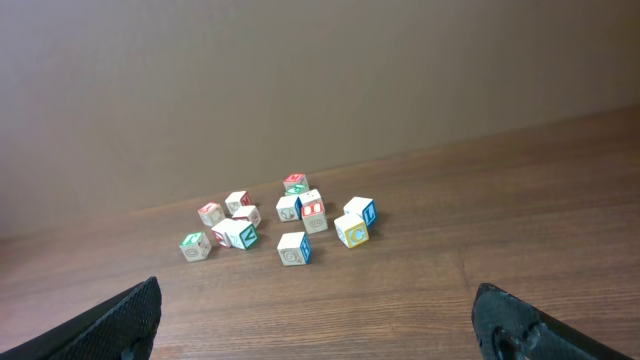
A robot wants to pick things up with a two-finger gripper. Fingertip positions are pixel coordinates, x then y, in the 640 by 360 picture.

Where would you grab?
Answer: [[271, 265], [322, 244]]

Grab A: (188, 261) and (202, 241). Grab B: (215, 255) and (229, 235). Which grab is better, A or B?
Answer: A

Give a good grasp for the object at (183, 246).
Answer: [[173, 261], [217, 249]]

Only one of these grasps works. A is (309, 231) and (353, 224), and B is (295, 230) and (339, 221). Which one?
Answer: B

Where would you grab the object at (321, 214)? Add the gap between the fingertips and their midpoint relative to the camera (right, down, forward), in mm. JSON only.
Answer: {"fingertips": [[299, 227], [335, 218]], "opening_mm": 53, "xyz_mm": [0, 62, 465]}

